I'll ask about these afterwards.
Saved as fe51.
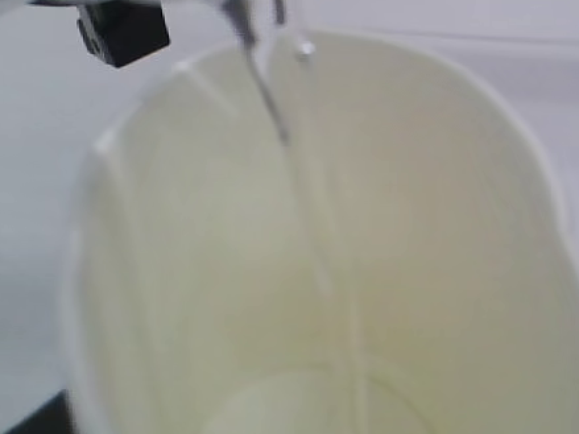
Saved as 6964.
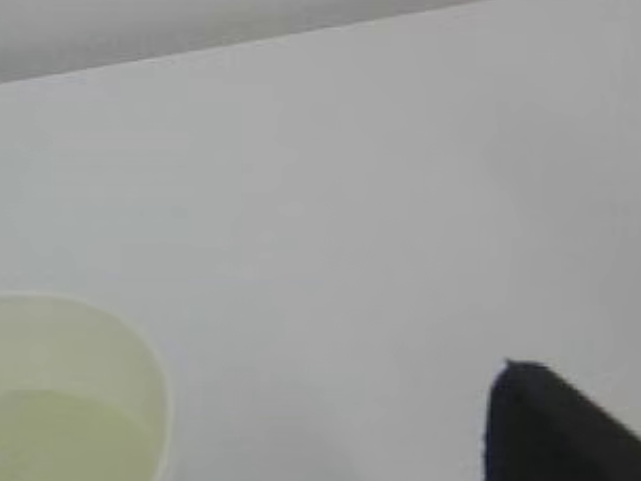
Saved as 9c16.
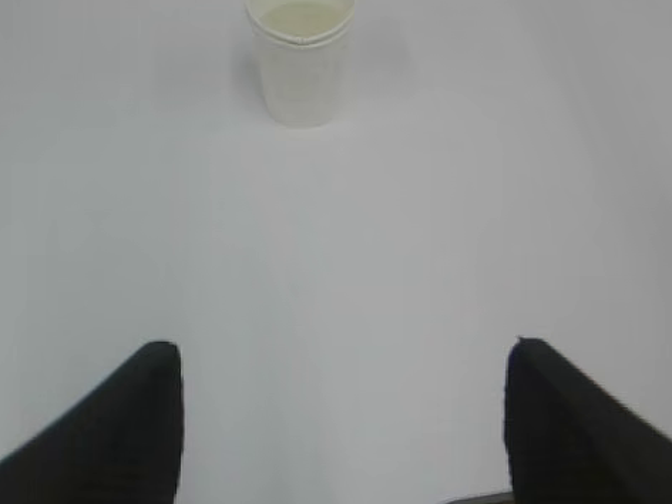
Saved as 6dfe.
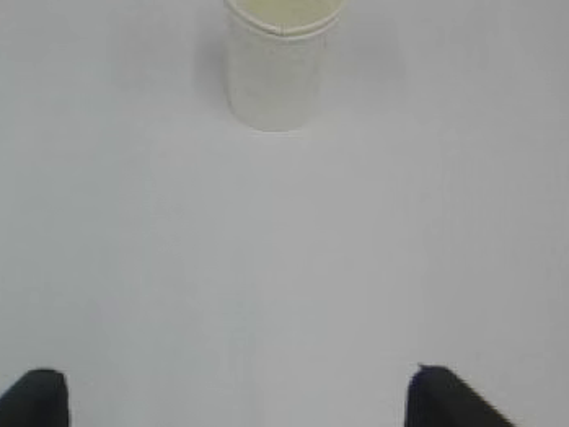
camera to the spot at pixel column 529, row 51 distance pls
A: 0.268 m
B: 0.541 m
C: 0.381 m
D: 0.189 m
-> B
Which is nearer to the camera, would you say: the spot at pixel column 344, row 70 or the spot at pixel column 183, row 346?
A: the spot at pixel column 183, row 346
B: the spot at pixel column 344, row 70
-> A
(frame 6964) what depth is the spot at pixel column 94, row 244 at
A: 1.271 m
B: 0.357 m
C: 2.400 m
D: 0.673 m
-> B
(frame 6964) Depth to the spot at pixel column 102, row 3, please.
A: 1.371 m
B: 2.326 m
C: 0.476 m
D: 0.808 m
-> C
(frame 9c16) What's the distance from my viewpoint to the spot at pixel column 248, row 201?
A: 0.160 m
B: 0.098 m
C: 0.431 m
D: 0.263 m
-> C
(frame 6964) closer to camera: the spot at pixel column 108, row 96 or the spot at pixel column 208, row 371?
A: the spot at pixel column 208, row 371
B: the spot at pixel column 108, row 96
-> A
